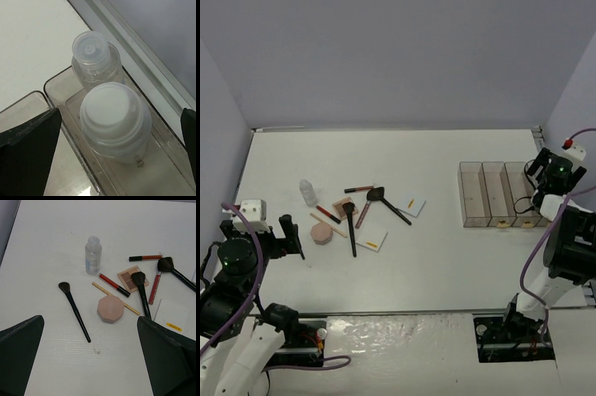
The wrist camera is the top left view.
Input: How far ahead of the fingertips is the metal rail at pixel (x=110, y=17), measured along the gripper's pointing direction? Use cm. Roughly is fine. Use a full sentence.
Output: To be level with the metal rail at pixel (x=110, y=17), the gripper must still advance 22 centimetres.
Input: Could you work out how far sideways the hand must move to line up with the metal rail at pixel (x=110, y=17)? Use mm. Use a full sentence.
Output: The TCP must translate sideways to align with the metal rail at pixel (x=110, y=17), by 15 millimetres to the left.
